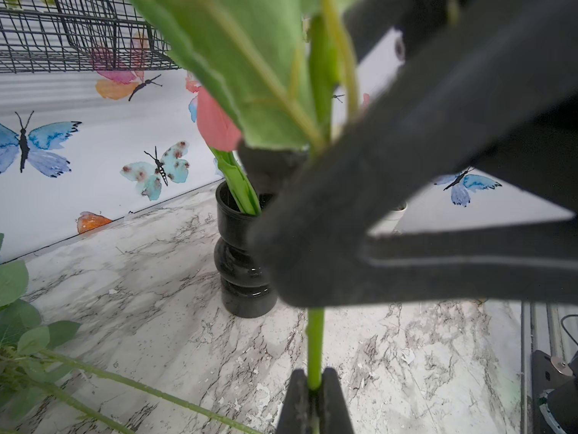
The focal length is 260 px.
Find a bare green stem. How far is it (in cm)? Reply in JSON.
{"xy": [76, 364], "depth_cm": 29.7}
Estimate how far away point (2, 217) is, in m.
0.391
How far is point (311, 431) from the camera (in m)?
0.069
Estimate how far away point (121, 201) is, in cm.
52.2
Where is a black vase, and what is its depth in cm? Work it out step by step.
Location: (250, 297)
Edges: (218, 186), (255, 317)
Size in pixels = √((255 - 218)² + (317 - 186)²) = 136 px
Real size ≈ 19.2 cm
Depth = focal length · real size / size in pixels = 260 · 19.2 / 136 = 36.7 cm
